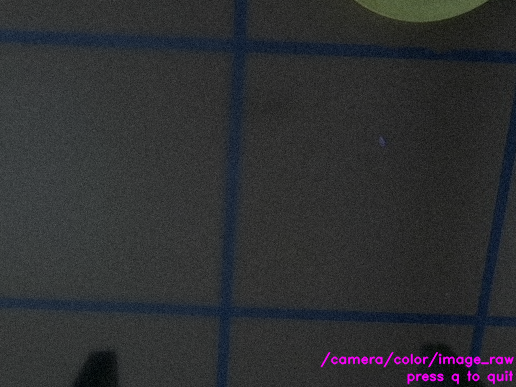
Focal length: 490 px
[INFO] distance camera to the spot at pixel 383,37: 40.6 cm
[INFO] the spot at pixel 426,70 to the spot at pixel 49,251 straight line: 36.4 cm
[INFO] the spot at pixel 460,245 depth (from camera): 45.9 cm
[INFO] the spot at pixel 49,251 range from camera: 44.0 cm
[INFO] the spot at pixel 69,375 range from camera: 47.5 cm
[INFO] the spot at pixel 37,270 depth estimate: 44.4 cm
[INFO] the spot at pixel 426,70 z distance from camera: 41.5 cm
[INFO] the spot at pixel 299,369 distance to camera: 48.5 cm
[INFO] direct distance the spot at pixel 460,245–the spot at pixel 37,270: 38.5 cm
